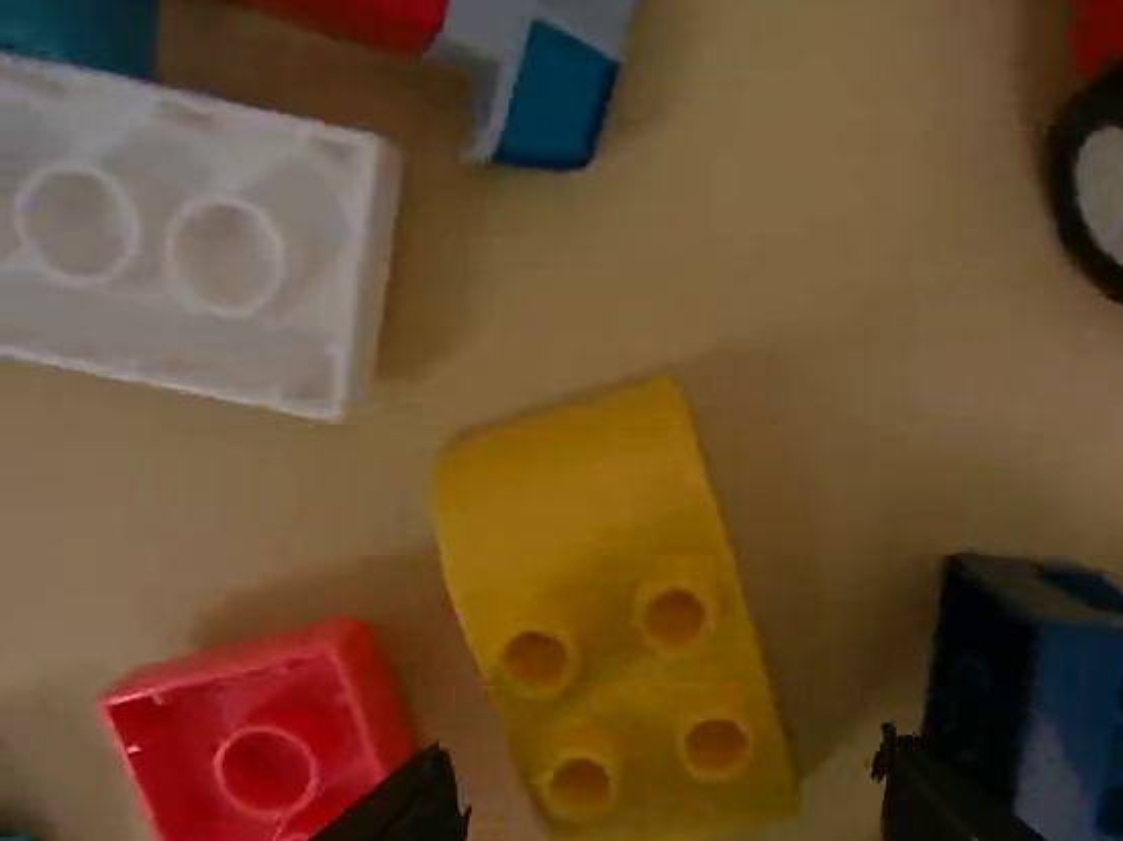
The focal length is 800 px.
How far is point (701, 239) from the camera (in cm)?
10.3
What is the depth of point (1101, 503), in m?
0.11
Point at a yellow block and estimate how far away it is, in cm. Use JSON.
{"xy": [613, 615], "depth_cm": 9.4}
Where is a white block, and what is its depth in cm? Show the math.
Position in the image: (184, 233)
Edges: (152, 384), (208, 98)
Span in the image = √((208 - 152)² + (384 - 98)²) = 291 px
Physical span ≈ 3.2 cm
Distance from the camera = focal length · physical span / span in the image = 800 · 3.2 / 291 = 8.8 cm
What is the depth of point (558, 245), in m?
0.10
